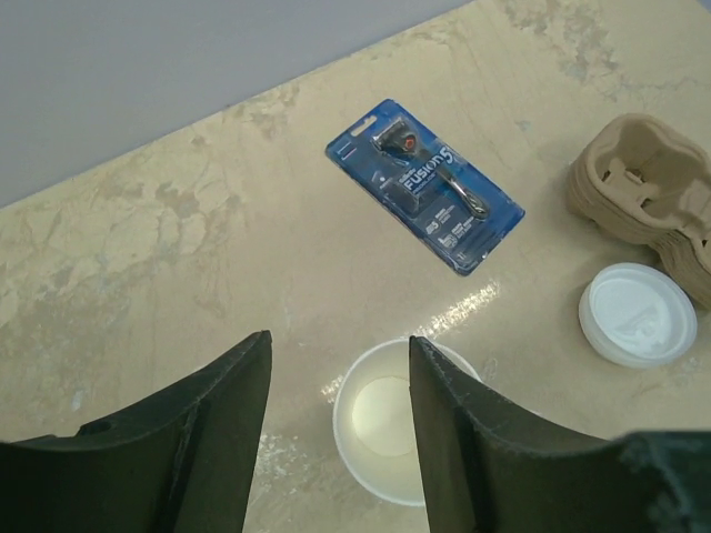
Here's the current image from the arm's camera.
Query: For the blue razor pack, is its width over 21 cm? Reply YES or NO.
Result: NO
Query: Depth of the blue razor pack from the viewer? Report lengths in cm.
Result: about 42.4 cm
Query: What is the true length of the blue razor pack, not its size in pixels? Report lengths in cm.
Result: about 19.6 cm
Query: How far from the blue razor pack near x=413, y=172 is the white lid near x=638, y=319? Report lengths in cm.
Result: about 24.7 cm
